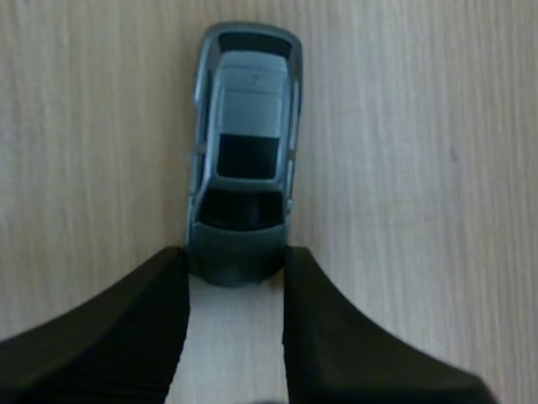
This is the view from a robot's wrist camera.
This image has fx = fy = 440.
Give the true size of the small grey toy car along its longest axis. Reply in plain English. 2.7 in or so.
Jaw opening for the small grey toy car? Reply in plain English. Somewhere near 1.0 in.
